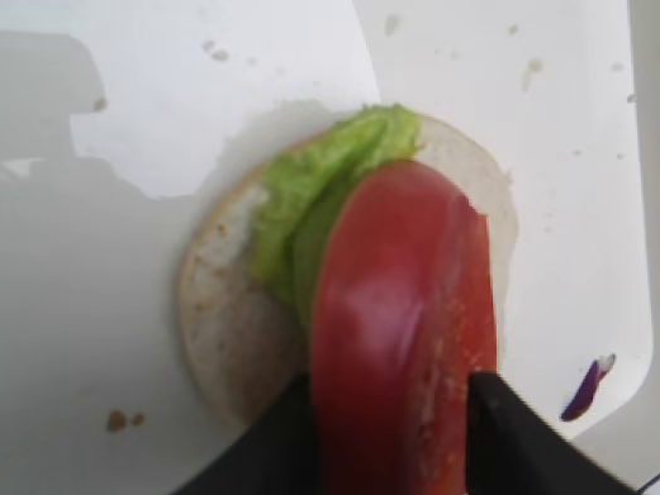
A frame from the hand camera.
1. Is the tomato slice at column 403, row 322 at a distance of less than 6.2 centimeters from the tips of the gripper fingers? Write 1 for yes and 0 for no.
1
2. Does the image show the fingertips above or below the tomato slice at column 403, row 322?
below
